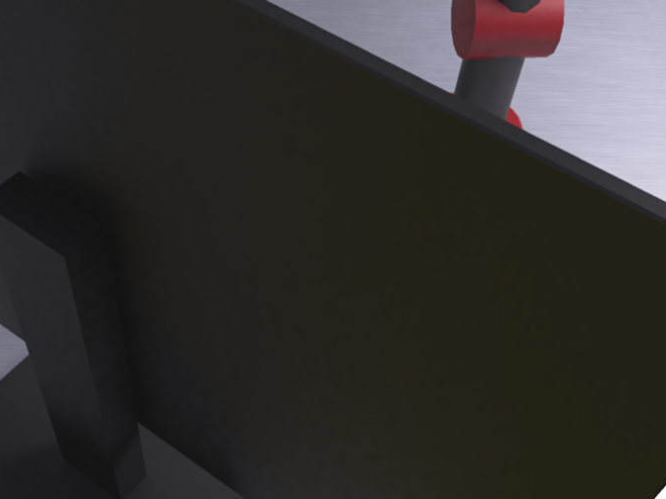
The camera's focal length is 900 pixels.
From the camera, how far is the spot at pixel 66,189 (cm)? 42.4 cm, roughly.
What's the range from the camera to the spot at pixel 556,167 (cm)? The depth is 24.2 cm.
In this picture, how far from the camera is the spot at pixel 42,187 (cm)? 43.2 cm from the camera.
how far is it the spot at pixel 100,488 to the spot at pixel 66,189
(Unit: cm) 27.8 cm
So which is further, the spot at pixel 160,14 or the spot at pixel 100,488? Looks like the spot at pixel 100,488.
